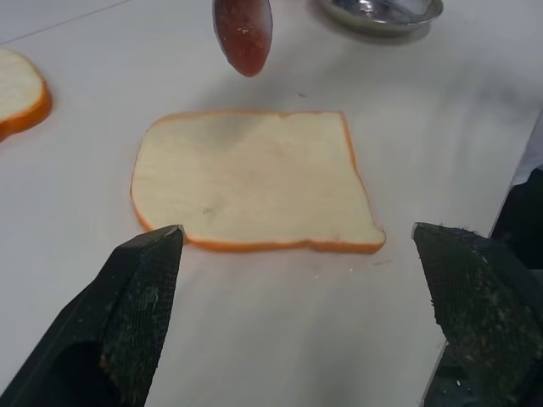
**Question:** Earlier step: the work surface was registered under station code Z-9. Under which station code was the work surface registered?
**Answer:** The work surface was registered under station code Z-9.

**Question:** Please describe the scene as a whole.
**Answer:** A pale slice of bread with an orange-brown crust lies on a white surface, and part of a similar slice is visible at the left edge. A glossy reddish oval object and a silver metal dish appear near the top. Two dark, rough-textured gripper fingers extend into view from the lower corners.

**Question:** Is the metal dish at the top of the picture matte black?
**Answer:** No, the metal dish is shiny and silver.

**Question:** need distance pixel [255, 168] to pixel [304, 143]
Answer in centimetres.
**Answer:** Approximately 4.0 centimetres.

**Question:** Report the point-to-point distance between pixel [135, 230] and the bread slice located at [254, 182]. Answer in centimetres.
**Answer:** My estimate is 7.1 centimetres.

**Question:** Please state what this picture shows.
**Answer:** The picture shows a slice of bread on a white surface between two dark gripper fingers, with a reddish oval object, part of another slice and a shiny metal dish nearby.

